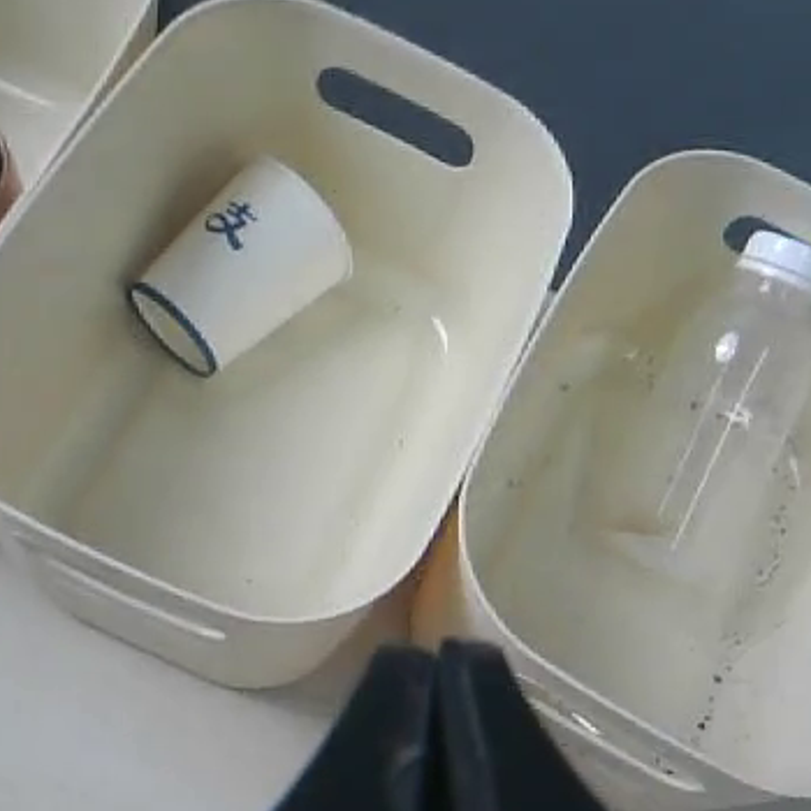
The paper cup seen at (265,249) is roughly 6.1 cm across.
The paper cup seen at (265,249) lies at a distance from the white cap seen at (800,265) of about 23.4 cm.
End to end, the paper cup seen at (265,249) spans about 9.9 cm.
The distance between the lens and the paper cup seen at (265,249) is 51.1 cm.
